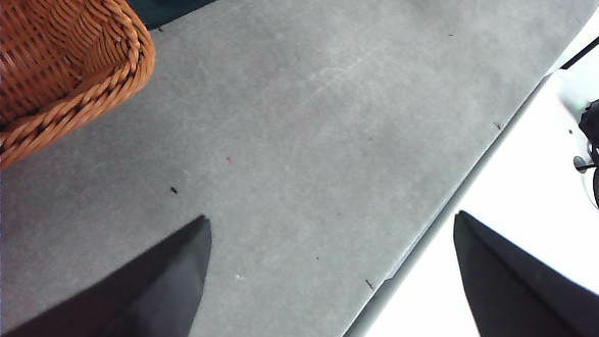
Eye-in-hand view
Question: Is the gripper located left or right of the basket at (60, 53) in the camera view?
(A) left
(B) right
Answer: B

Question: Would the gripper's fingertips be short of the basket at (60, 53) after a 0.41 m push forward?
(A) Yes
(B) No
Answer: B

